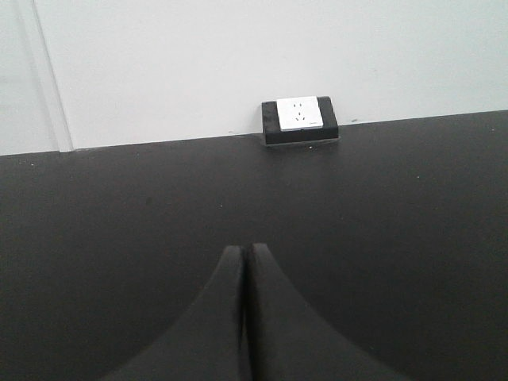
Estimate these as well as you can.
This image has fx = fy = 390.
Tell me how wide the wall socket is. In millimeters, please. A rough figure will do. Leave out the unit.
84
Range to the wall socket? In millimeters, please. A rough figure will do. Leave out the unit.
802
